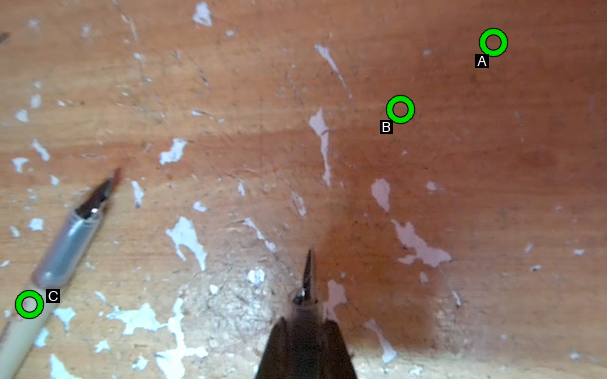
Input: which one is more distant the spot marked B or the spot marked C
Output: The spot marked C
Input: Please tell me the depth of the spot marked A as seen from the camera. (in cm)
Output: About 9.0 cm
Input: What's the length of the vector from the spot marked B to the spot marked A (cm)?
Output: About 3.2 cm
